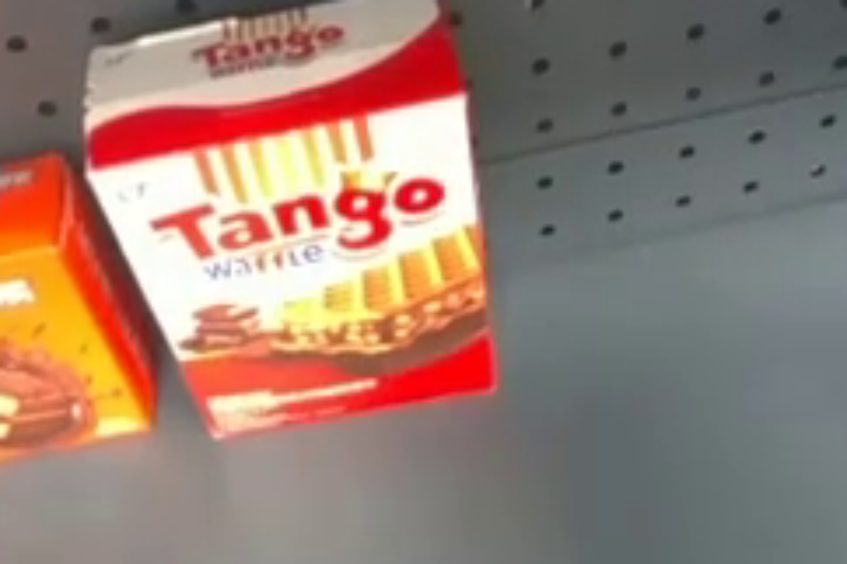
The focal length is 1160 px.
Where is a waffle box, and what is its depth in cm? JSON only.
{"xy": [281, 124], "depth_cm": 29.3}
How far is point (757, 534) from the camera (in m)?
0.344
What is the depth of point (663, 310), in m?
0.405
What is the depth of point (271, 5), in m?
0.333
